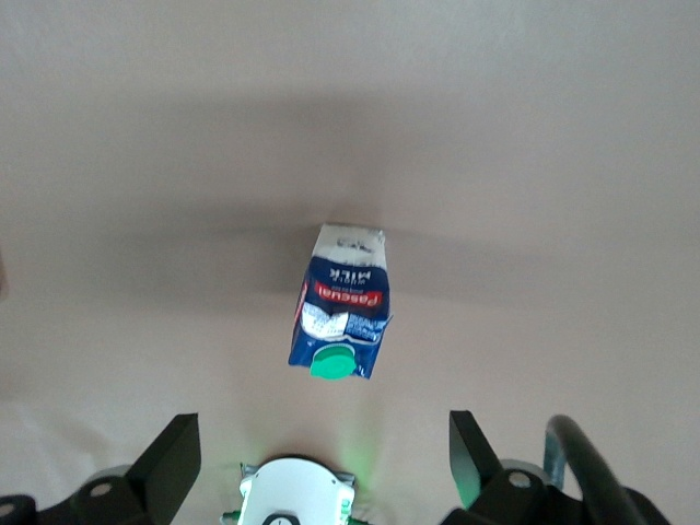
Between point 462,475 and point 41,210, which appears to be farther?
point 41,210

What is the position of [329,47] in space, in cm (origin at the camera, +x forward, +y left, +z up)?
(41.0, 2.2, 21.1)

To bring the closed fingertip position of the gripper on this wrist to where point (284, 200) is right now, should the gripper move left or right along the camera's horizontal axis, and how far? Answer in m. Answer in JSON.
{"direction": "left", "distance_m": 0.066}

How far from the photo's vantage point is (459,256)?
1.634 feet

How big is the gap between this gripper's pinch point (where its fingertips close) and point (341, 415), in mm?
491

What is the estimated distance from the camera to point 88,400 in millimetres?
653

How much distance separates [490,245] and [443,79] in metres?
0.190

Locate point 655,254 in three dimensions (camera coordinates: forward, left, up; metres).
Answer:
(0.479, -0.347, 0.011)

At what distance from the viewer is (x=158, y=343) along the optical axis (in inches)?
23.29

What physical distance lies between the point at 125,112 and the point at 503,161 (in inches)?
16.06

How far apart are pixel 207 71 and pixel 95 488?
0.420 metres

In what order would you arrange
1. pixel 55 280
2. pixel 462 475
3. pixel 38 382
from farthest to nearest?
pixel 38 382 → pixel 55 280 → pixel 462 475

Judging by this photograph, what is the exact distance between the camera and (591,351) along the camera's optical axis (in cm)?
54.4

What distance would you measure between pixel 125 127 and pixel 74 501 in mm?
452

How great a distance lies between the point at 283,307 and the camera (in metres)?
0.549

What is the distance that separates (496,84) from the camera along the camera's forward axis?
1.356ft

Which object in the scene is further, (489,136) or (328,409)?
(328,409)

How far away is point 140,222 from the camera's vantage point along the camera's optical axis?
1.670ft

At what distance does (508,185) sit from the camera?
45.7 centimetres

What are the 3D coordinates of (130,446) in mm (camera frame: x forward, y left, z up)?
(695, 367, -303)

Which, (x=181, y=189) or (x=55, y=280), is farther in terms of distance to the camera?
(x=55, y=280)

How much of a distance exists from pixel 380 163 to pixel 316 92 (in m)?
0.098

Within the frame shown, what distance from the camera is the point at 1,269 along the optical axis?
1.816 ft

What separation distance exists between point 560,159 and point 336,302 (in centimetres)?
28.9

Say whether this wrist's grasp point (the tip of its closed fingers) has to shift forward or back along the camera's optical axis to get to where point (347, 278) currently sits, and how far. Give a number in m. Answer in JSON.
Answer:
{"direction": "forward", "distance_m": 0.211}

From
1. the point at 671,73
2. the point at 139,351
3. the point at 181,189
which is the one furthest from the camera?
the point at 139,351

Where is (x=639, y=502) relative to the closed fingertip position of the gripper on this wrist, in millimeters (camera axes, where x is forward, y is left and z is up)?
(-69, -75, 6)
